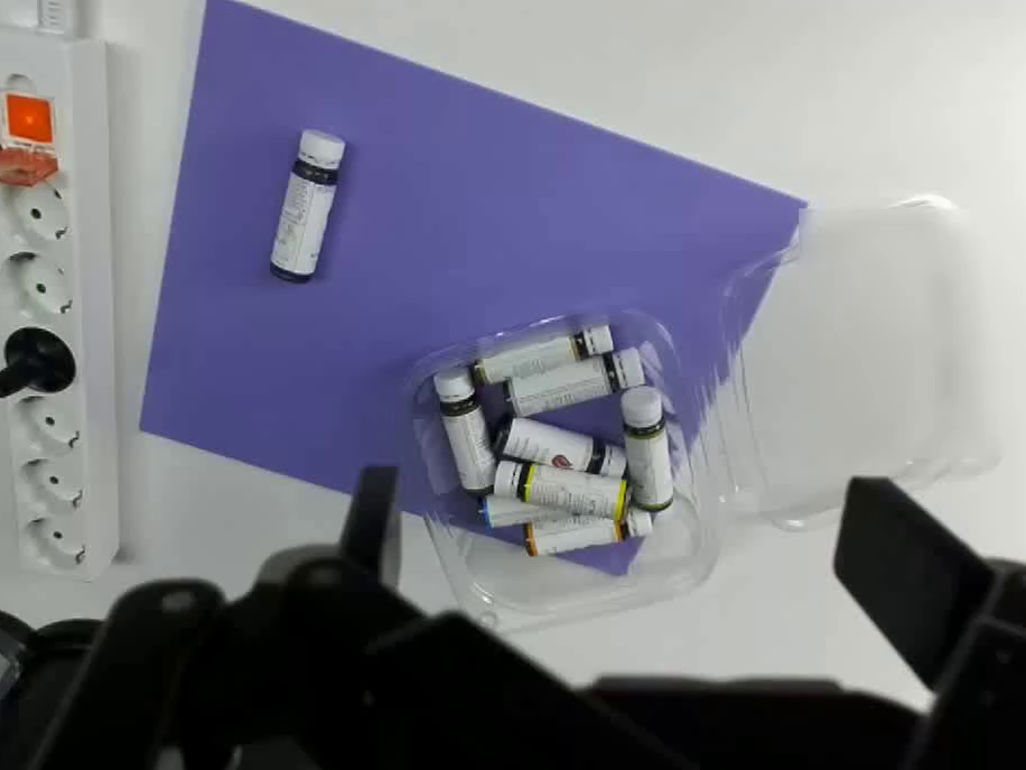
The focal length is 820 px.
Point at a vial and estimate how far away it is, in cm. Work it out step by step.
Position in the image: (319, 147)
Endpoints: (288, 281), (325, 133)
Apparent size = √((325 − 288)² + (281 − 133)²) = 153 px
Actual size ≈ 8.1 cm
Distance from the camera = focal length × actual size / apparent size = 820 × 8.1 / 153 = 43.4 cm
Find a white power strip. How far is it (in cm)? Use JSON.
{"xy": [46, 278], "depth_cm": 45.1}
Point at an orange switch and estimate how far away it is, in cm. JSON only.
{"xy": [26, 110], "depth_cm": 40.5}
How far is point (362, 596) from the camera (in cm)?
11.1
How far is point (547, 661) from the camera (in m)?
0.587
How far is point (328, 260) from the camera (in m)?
0.467
